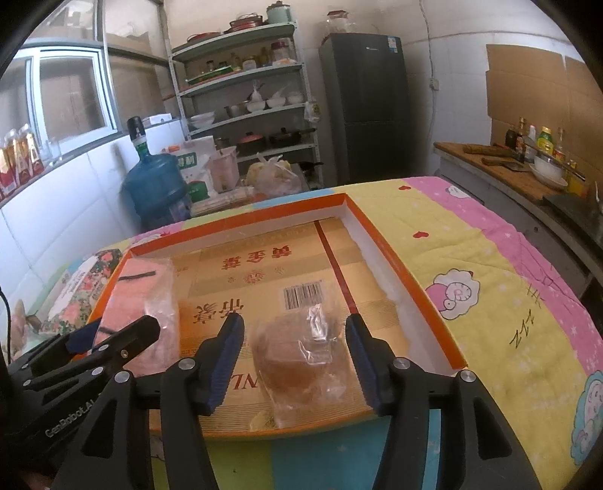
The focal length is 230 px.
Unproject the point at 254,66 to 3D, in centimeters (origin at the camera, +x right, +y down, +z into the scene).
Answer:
(-34.4, -158.2, 140.9)

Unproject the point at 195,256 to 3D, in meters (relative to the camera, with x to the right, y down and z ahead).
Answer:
(-0.124, -0.002, 0.265)

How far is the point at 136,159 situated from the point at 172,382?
1.21 m

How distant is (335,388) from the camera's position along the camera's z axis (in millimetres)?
103

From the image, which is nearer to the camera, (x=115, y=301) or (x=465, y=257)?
(x=115, y=301)

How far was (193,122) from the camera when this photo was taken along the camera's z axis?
1.47m

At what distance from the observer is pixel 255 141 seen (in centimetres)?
166.6

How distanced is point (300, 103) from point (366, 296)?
1.76 m

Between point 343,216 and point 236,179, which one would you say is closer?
point 343,216

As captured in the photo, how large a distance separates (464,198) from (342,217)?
0.21m

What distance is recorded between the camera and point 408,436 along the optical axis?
1.66 inches

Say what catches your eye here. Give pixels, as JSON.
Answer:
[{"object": "colourful quilted table", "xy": [509, 302]}, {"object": "counter", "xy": [507, 173]}, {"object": "clear bag", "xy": [302, 358]}]

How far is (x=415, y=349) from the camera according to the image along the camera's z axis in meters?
0.13

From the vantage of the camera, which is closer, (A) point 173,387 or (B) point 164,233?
(A) point 173,387

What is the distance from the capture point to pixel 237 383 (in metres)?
0.14

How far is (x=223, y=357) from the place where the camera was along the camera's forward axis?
0.268 feet

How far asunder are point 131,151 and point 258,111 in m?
1.04

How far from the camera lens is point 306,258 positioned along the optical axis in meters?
0.23
